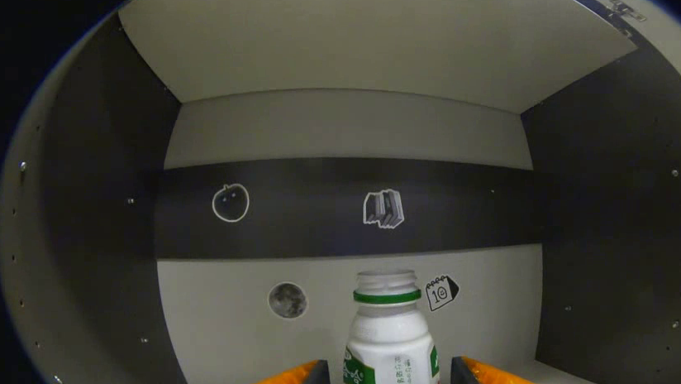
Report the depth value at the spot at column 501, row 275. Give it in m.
0.260 metres.
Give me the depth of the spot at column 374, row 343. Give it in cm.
11.6 centimetres.
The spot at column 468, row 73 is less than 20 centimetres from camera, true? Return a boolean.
False
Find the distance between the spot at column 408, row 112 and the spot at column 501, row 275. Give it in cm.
25.8 centimetres.
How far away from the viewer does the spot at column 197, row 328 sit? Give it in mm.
234 millimetres.
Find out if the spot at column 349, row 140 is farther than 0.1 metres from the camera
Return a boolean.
True
